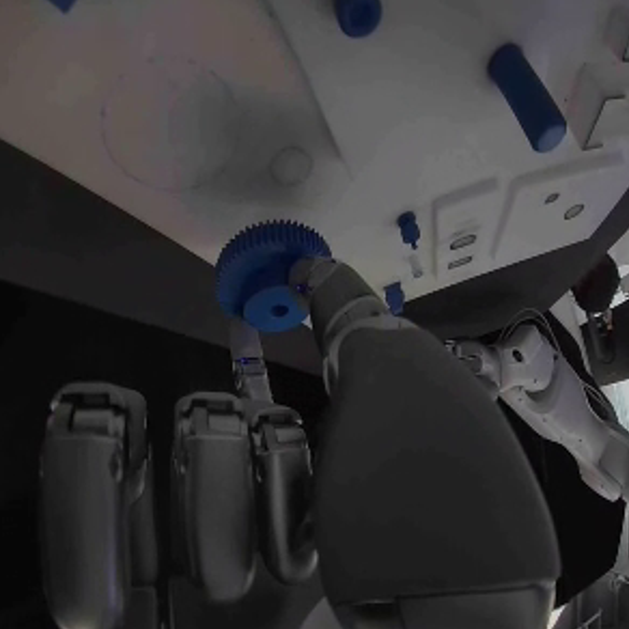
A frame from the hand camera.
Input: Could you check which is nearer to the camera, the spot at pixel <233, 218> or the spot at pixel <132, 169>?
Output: Between the spot at pixel <233, 218> and the spot at pixel <132, 169>, the one closer to the camera is the spot at pixel <132, 169>.
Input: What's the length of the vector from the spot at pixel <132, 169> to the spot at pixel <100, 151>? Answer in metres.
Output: The spot at pixel <132, 169> and the spot at pixel <100, 151> sit about 0.018 m from each other.
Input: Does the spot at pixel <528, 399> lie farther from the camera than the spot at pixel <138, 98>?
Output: yes
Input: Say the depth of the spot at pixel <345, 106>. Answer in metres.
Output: Seen from the camera, the spot at pixel <345, 106> lies at a depth of 0.113 m.
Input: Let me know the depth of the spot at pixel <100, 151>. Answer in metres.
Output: The distance from the camera to the spot at pixel <100, 151> is 0.106 m.
